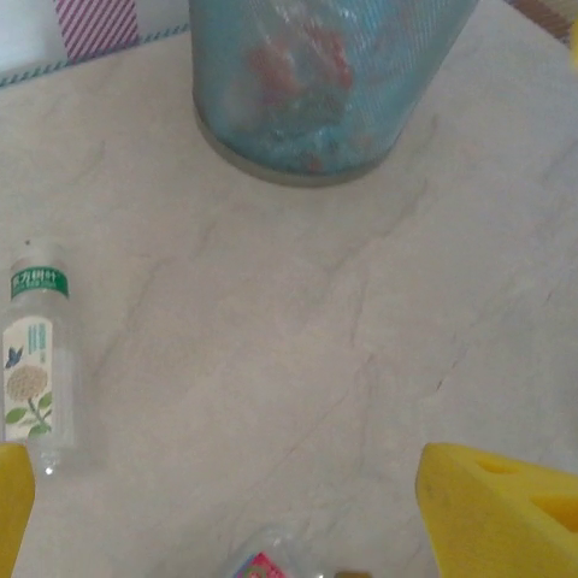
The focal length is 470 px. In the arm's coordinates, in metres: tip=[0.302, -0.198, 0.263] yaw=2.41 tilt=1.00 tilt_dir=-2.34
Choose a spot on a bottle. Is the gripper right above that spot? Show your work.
Bottle: at (36, 363)
Spot straight below the gripper: (197, 543)
Gap right in the image: about -0.101 m
Gap up in the image: about 0.095 m
Image right, in the arm's axes = (cos(yaw), sin(yaw)) = (cos(2.41), sin(2.41)) = (-0.744, 0.668)
Image up, in the arm's axes = (-sin(yaw), cos(yaw)) = (-0.668, -0.744)
Move = gap right * image right + gap up * image up = -0.101 * (-0.744, 0.668) + 0.095 * (-0.668, -0.744) = (0.012, -0.138) m
New position = tip + move = (0.302, -0.198) + (0.012, -0.138) = (0.314, -0.336) m
Distance to move = sqrt(0.012^2 + (-0.138)^2) = 0.139 m
Lined up (within 0.02 m)? 0.139 >= 0.02, so no
